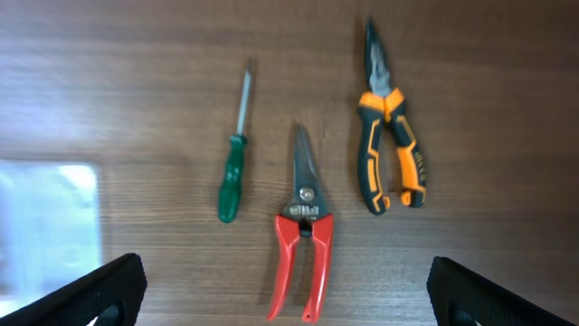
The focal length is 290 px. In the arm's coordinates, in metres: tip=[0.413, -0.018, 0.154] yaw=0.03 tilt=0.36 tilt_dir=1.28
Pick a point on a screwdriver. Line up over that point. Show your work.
Screwdriver: at (230, 191)
Going straight down, the gripper lands at: (265, 186)
Gap right in the picture ≈ -0.029 m
Gap up in the picture ≈ -0.001 m
Picture right, in the arm's axes = (cos(yaw), sin(yaw)) = (cos(0.03), sin(0.03)) = (1.000, 0.030)
Picture up, in the arm's axes = (-sin(yaw), cos(yaw)) = (-0.030, 1.000)
Move = gap right · picture right + gap up · picture up = -0.029 · (1.000, 0.030) + (-0.001) · (-0.030, 1.000) = (-0.029, -0.002) m
New position = tip + move = (0.413, -0.018) + (-0.029, -0.002) = (0.384, -0.020) m
Distance to move = √((-0.029)² + (-0.002)²) = 0.029 m
Lined up before moving (within 0.02 m)? 0.029 ≥ 0.02, so no
